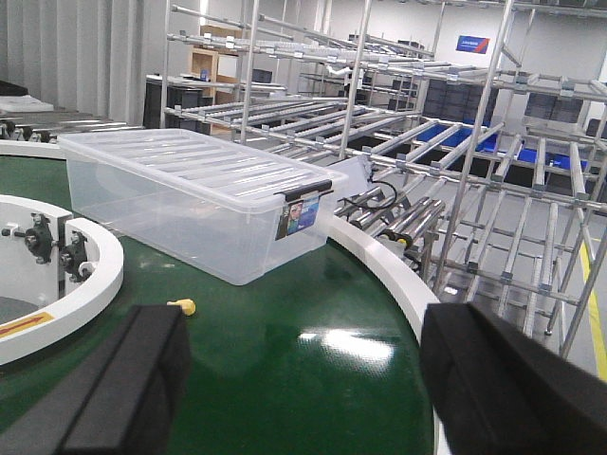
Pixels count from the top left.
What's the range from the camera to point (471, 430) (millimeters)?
93 millimeters
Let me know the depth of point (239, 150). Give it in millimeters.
1238 millimeters
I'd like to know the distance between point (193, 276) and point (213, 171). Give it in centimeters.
23.8 centimeters
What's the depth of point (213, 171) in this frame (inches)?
39.6 inches
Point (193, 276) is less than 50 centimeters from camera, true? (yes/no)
no
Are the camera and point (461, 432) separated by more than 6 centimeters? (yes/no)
yes
